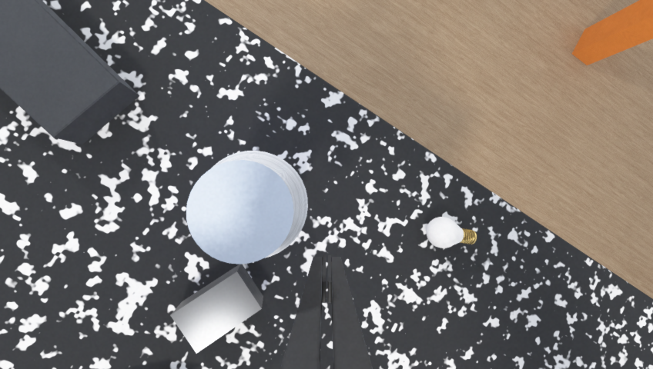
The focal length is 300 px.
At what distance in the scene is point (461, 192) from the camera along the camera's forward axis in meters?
0.259

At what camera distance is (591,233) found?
1.313 m

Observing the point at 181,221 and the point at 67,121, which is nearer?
the point at 67,121

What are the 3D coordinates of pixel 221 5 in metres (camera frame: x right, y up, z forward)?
(-0.379, 0.645, 1.081)

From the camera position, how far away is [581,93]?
4.338 feet

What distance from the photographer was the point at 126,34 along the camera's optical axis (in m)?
0.219

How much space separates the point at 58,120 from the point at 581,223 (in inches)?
67.41

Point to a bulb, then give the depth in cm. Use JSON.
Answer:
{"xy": [448, 233], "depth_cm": 22.9}

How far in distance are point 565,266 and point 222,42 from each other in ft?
1.157

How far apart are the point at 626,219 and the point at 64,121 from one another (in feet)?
6.271

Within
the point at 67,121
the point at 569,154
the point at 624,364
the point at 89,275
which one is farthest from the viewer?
the point at 569,154

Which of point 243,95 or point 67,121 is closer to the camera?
point 67,121

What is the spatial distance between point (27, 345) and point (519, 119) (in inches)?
59.95

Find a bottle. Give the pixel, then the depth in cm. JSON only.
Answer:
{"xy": [247, 207], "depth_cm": 8.7}

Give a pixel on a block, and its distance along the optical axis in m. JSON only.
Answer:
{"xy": [218, 307], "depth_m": 0.201}

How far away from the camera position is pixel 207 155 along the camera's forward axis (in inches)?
8.89

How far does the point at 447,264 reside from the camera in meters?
0.255

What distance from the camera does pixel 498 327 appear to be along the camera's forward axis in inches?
10.31

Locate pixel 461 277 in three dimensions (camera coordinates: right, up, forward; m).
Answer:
(0.116, -0.080, 0.257)

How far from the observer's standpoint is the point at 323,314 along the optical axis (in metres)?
0.237
